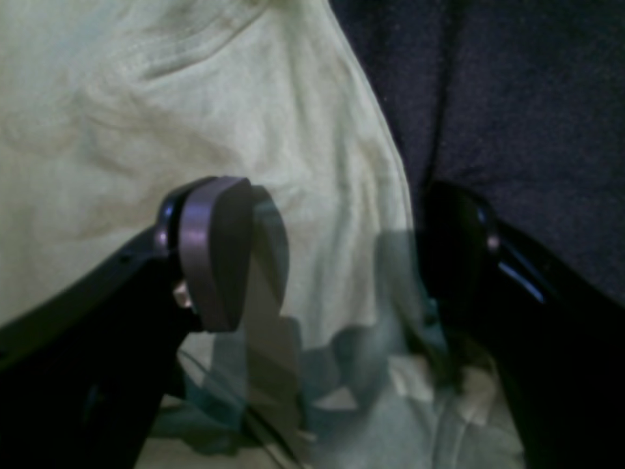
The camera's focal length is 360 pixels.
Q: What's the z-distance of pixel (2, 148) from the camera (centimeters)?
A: That's 13.5 centimeters.
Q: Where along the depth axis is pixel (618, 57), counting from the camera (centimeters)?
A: I'd say 10.4 centimeters.
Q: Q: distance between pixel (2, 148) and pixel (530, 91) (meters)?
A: 0.185 meters or so.
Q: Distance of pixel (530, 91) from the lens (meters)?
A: About 0.110 meters.
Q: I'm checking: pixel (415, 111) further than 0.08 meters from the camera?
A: Yes.
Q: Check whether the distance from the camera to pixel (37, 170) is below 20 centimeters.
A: Yes.
